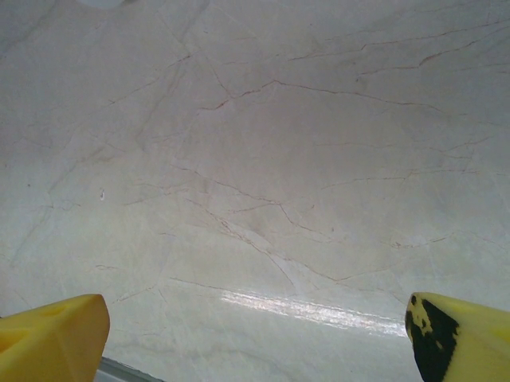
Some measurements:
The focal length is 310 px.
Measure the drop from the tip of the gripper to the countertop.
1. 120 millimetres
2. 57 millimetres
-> 1
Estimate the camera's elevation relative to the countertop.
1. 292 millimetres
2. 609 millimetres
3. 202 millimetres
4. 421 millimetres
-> 3
